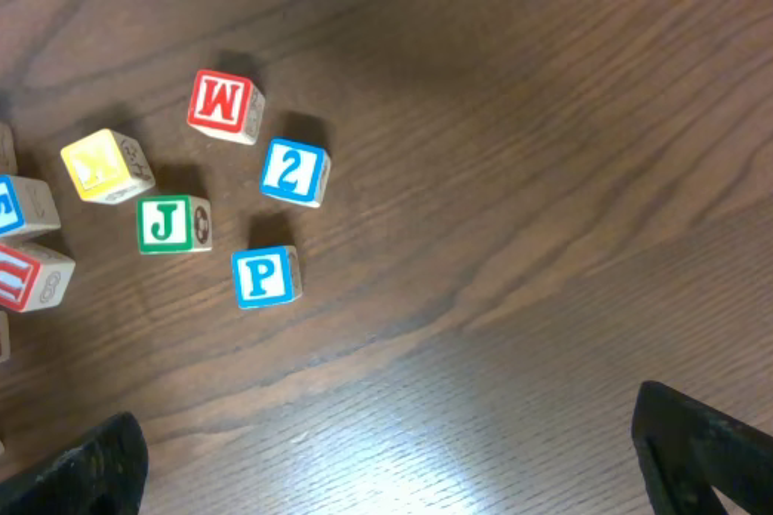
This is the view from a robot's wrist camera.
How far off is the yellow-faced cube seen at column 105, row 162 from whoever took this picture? 25.5 cm
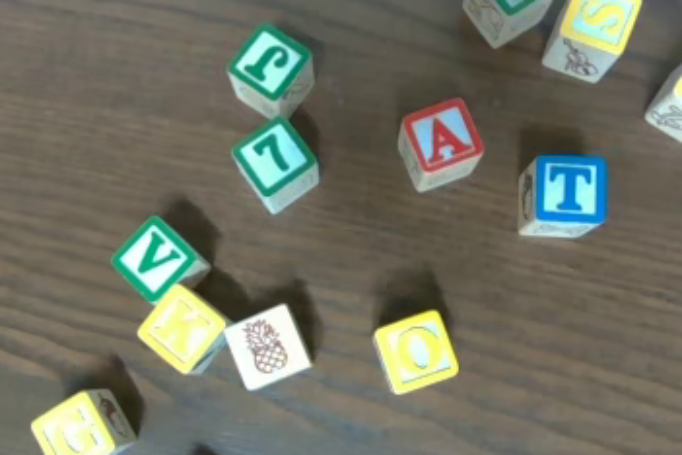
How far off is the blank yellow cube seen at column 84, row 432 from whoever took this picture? 28.0 cm
